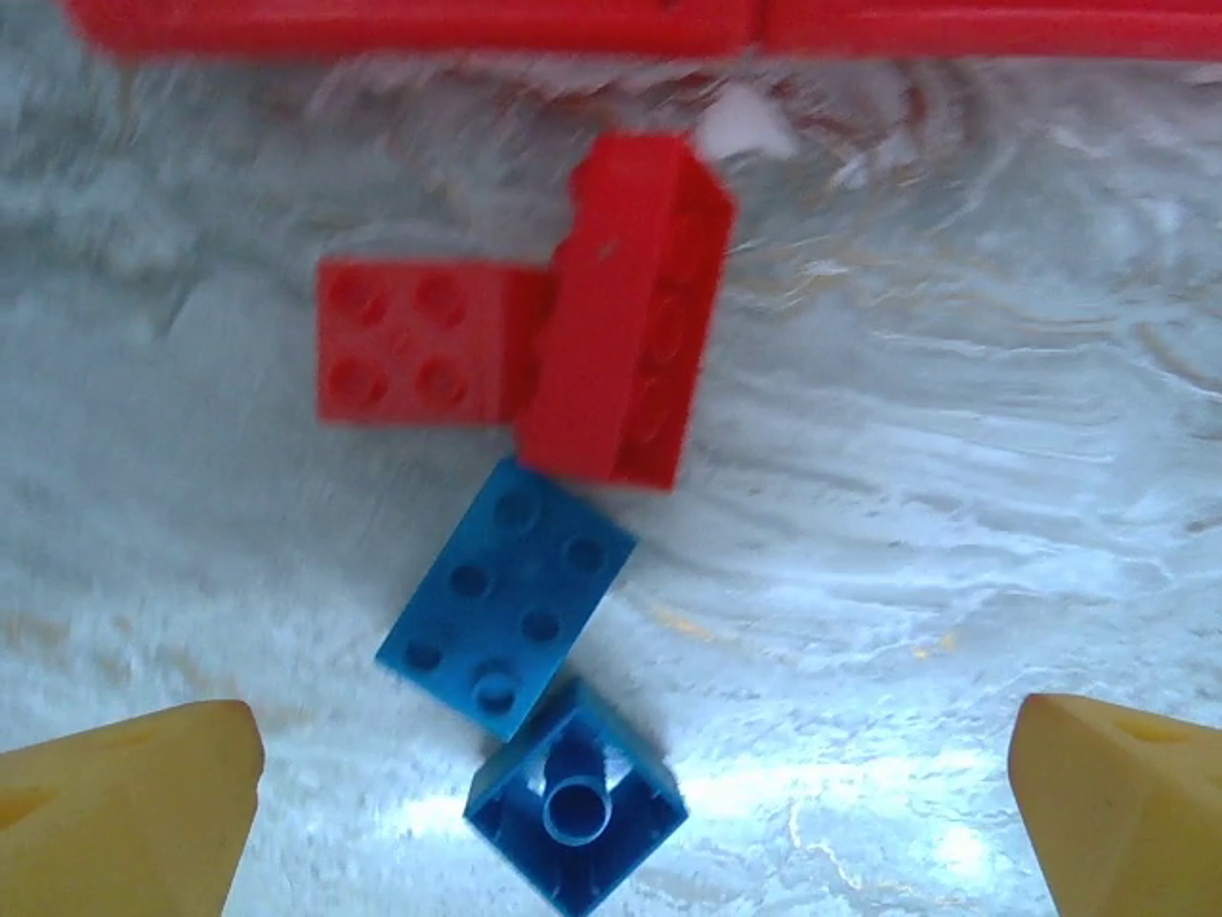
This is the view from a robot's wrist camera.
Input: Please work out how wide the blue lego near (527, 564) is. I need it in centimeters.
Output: That'd be about 3.1 centimeters.
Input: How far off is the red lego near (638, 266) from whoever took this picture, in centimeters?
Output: Estimated at 13.4 centimeters.
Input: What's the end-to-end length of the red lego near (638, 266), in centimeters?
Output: It's about 6.3 centimeters long.
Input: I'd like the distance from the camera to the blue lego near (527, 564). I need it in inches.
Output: 5.8 inches from the camera.
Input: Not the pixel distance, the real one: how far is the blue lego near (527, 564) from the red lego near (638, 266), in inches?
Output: Around 2.4 inches.
